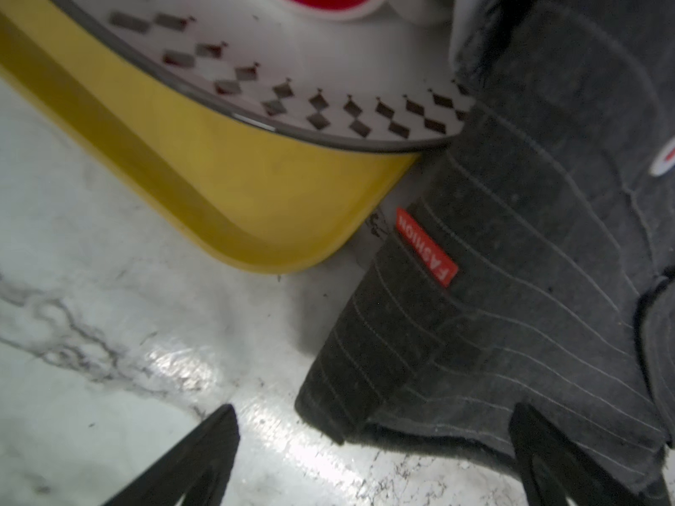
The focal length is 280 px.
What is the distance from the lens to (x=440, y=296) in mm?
73

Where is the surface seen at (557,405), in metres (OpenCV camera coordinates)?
(0.104, 0.067, 0.121)

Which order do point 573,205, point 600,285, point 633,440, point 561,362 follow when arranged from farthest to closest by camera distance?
1. point 633,440
2. point 561,362
3. point 600,285
4. point 573,205

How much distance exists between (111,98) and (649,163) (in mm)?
152

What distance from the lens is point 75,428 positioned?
0.374 feet

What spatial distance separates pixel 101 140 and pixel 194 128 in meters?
0.026

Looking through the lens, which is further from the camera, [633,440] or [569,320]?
[633,440]

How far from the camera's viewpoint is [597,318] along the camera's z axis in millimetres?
96

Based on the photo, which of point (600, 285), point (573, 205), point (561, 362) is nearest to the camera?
point (573, 205)

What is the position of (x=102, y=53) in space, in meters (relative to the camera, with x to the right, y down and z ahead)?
(-0.071, -0.057, 0.097)

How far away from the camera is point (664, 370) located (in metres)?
0.126

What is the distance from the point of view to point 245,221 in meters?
0.112

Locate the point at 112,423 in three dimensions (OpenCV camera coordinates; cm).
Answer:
(-8.3, 6.0, 11.5)

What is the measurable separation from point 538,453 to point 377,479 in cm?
8.8

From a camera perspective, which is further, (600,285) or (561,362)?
(561,362)

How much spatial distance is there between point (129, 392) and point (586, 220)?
0.522ft

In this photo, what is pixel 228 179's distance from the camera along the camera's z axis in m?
0.108

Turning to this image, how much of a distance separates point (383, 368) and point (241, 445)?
8.0 cm

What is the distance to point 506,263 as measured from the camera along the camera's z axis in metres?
0.067

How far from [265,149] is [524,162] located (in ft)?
0.278

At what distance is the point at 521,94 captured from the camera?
0.191ft

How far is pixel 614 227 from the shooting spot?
0.071 metres

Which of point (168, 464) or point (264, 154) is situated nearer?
point (168, 464)
